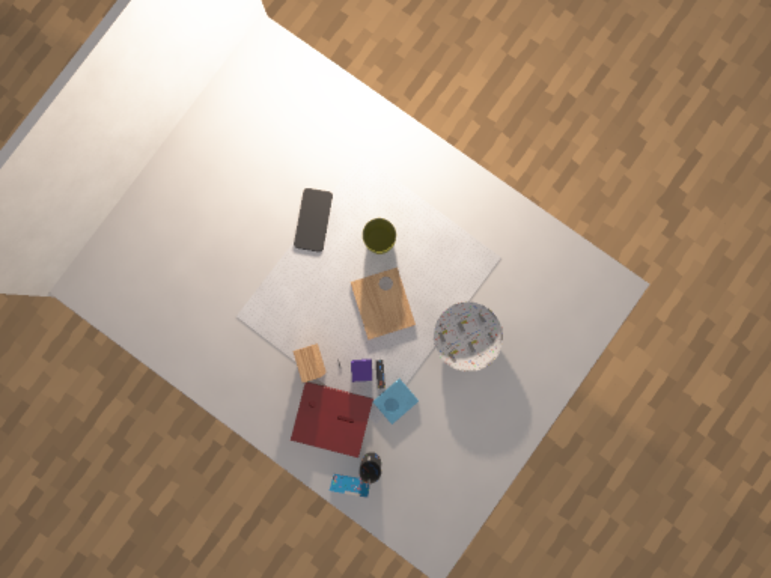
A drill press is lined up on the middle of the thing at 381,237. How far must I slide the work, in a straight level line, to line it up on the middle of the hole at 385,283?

10.1 cm

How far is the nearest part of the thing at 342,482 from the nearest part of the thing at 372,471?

1.9 cm

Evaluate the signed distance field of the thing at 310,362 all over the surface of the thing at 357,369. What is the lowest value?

6.1 cm

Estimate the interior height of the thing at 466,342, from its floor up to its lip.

5.4 cm

